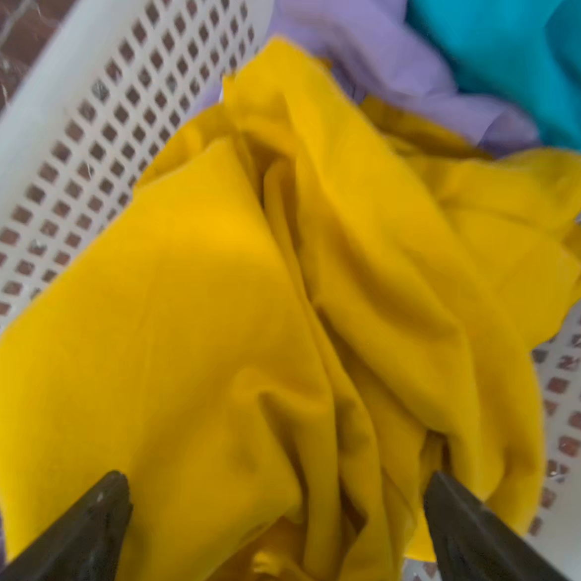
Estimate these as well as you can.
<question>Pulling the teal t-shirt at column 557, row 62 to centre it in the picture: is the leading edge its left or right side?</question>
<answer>left</answer>
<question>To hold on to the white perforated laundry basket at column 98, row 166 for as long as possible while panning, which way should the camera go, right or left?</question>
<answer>left</answer>
